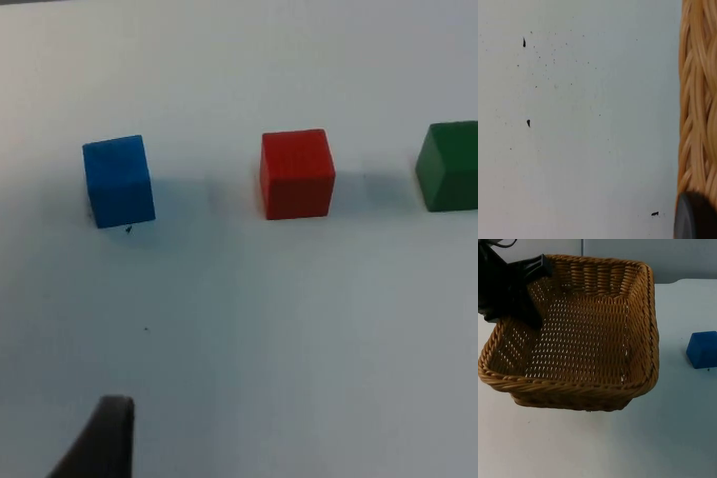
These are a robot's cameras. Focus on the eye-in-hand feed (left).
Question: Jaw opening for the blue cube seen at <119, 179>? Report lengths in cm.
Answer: 4.8

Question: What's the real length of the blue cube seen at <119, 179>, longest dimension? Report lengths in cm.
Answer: 6.8

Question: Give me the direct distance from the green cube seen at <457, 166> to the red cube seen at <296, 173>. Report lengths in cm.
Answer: 11.3

